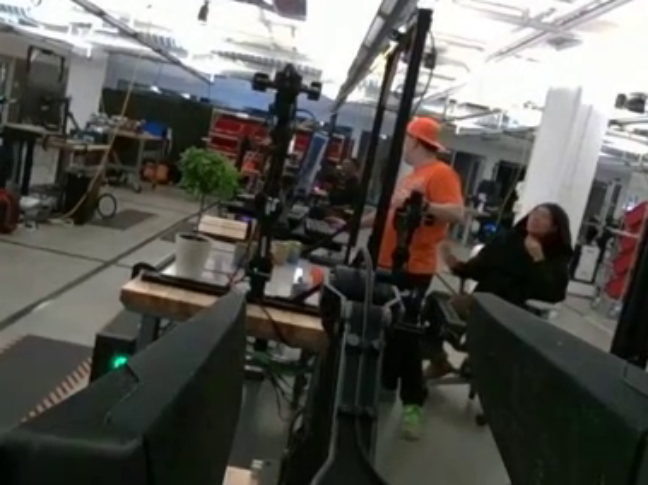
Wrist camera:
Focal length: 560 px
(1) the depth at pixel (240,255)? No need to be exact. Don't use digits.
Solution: two hundred seventeen centimetres
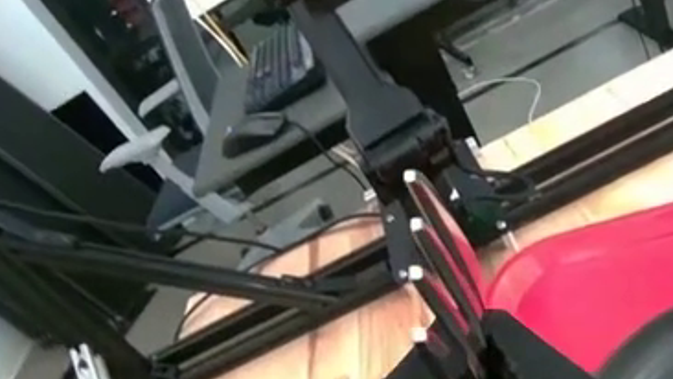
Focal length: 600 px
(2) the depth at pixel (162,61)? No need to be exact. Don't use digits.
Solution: three hundred forty-four centimetres
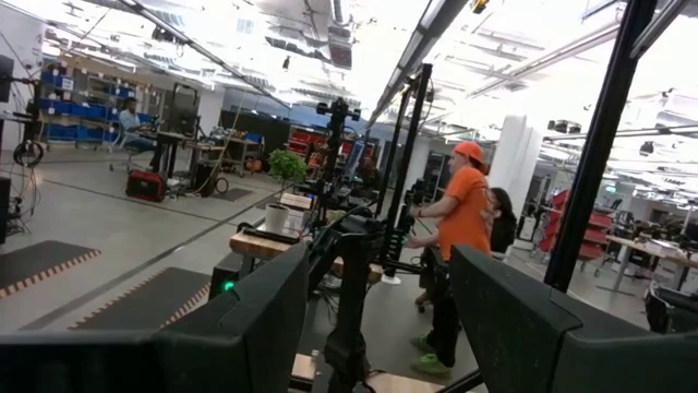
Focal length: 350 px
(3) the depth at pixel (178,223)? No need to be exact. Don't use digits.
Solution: four hundred forty-one centimetres
